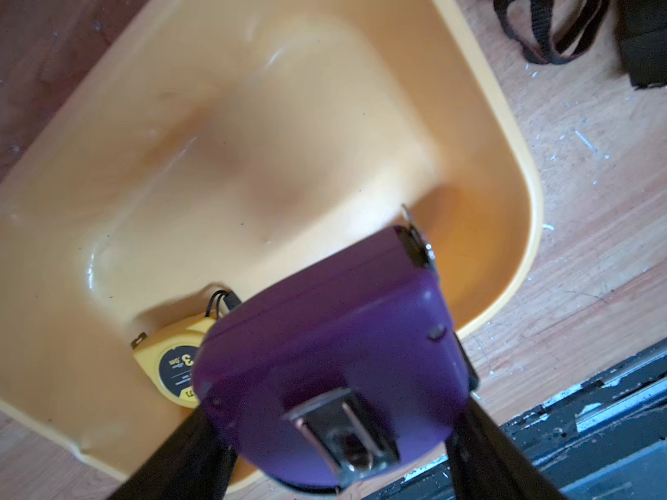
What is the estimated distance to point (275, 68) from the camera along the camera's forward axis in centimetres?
14.6

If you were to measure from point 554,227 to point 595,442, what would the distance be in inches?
8.68

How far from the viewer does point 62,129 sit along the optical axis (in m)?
0.11

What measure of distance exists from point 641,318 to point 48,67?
41.5cm

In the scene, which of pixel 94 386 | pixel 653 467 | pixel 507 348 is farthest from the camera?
pixel 653 467

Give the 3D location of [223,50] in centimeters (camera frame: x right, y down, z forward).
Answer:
(-5.6, -9.6, 14.1)

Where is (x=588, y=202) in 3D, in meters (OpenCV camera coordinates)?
(0.166, -0.029, 0.181)

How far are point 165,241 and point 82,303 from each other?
6.2 cm

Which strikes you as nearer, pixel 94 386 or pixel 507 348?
pixel 94 386

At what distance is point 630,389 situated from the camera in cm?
24.4

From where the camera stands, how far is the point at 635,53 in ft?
0.47

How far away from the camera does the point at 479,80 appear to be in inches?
3.98

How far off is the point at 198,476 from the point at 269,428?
20 mm

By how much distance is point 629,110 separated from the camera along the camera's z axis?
0.16 meters

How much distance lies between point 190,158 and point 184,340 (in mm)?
102

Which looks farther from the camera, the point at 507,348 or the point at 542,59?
the point at 507,348

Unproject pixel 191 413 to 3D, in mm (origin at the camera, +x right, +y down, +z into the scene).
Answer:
(-40, 43, 80)

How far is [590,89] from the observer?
6.20 inches

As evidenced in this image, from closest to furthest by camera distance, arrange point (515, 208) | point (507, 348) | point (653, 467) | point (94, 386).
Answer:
1. point (515, 208)
2. point (94, 386)
3. point (507, 348)
4. point (653, 467)

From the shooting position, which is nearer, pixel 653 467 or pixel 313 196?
pixel 313 196

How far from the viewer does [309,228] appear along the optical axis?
177 millimetres

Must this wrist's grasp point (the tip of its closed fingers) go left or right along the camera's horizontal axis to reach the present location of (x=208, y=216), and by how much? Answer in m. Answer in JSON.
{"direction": "left", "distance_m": 0.076}

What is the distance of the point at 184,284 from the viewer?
185 millimetres

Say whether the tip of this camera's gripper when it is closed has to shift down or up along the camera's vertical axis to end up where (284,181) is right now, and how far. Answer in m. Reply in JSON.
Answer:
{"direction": "up", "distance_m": 0.087}

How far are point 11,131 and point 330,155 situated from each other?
17.3 cm

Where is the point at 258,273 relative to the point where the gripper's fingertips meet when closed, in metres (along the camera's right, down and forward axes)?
(-0.049, -0.034, 0.089)

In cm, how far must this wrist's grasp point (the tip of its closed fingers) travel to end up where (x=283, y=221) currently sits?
10.6
